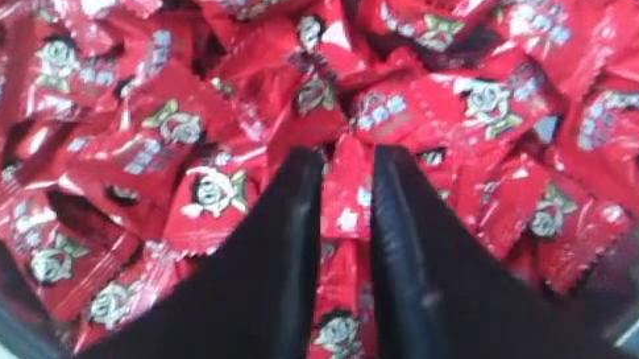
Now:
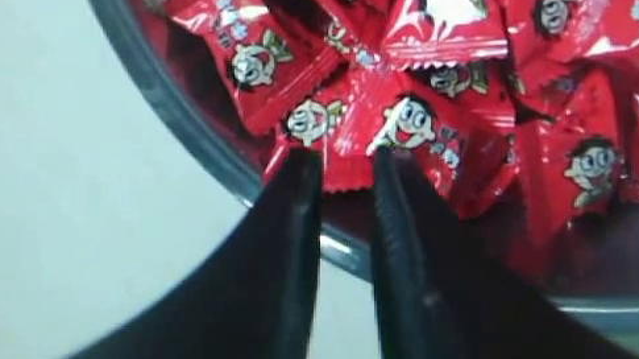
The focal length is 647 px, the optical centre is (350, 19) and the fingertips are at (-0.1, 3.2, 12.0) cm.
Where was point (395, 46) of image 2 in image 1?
[177, 234]
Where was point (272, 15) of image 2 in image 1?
[61, 220]
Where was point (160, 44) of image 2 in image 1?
out of view
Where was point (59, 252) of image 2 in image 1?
out of view
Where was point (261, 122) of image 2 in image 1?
[66, 311]
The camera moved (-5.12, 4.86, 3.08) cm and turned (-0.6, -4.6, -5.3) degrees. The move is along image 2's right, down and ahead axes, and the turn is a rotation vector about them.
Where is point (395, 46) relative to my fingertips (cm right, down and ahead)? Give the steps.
In image 1: (177, 234)
Lens distortion: small
Corrected for the turn = (177, 234) rotated by (0.6, 4.6, 5.3) degrees = (214, 208)
Disparity in x = 214 − 395 = -181 px
Pixels from centre = 214 − 350 = -136 px
Depth = (focal length × move right − pixels from centre × move ahead) / disparity = (647 × (-5.12) − (-136) × 3.08) / (-181) = (-3312.64 − (-418.88)) / (-181) = -2893.76 / (-181) = 16.0 cm
Right of the camera = (x − centre x) × depth / focal length = (395 − 350) × 16.0 / 647 = 1.1 cm
Down from the camera = (y − centre y) × depth / focal length = (46 − 19) × 16.0 / 647 = 0.7 cm
From the fingertips = (right, down, depth) − fingertips = (1.1, 0.7, 16.0) − (-0.1, 3.2, 12.0) = (1.2, -2.5, 4.0) cm
Between the fingers? no
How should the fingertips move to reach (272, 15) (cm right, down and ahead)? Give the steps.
In image 1: (61, 220)
Lens distortion: small
Corrected for the turn = (61, 220) rotated by (0.6, 4.6, 5.3) degrees = (106, 182)
Disparity in y = 182 − 15 = 167 px
Pixels from centre = 182 − 19 = 163 px
Depth = (focal length × move down − pixels from centre × move ahead) / disparity = (647 × 4.86 − 163 × 3.08) / 167 = (3144.42 − 502.04) / 167 = 2642.38 / 167 = 15.8 cm
Right of the camera = (x − centre x) × depth / focal length = (272 − 350) × 15.8 / 647 = -1.9 cm
Down from the camera = (y − centre y) × depth / focal length = (15 − 19) × 15.8 / 647 = -0.1 cm
From the fingertips = (right, down, depth) − fingertips = (-1.9, -0.1, 15.8) − (-0.1, 3.2, 12.0) = (-1.8, -3.3, 3.8) cm
Between the fingers? no
